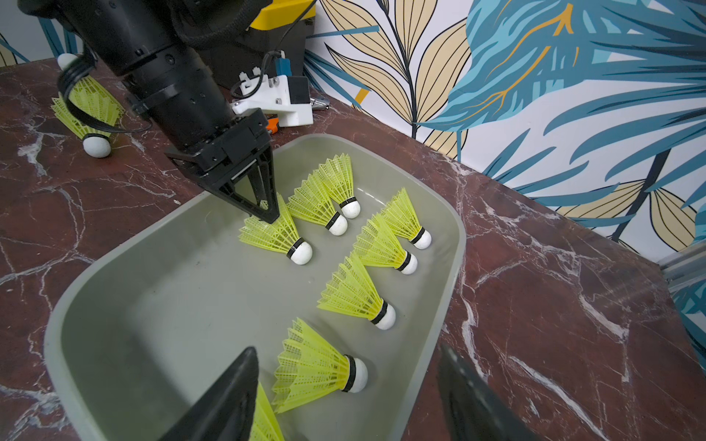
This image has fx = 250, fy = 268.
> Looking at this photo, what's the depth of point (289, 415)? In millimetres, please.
211 mm.
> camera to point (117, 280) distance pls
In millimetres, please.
208 mm.
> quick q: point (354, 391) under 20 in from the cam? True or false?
True.
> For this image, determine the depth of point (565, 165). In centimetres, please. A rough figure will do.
47 cm.
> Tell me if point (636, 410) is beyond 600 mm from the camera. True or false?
False.
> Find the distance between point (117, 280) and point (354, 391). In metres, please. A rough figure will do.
0.22 m.
